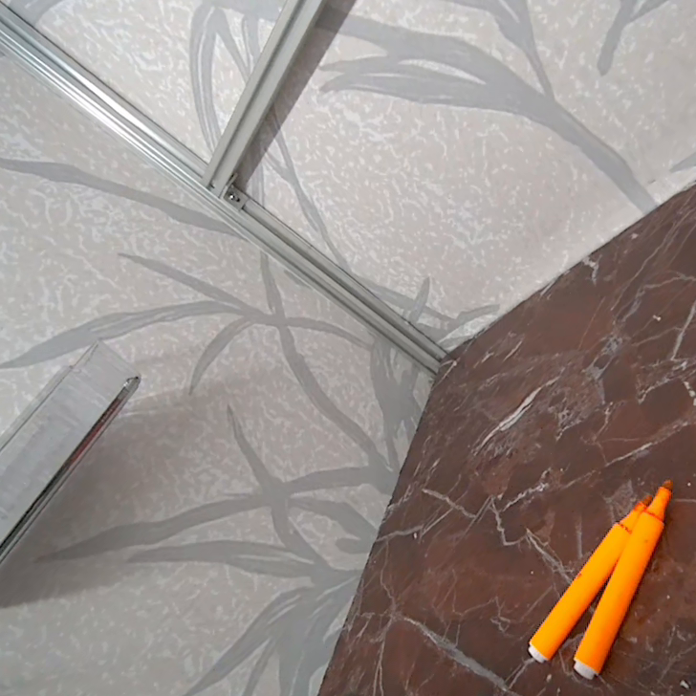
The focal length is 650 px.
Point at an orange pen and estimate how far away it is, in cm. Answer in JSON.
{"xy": [597, 642], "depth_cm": 38.0}
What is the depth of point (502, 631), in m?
0.480
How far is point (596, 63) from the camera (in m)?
0.612
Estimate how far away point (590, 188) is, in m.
0.704
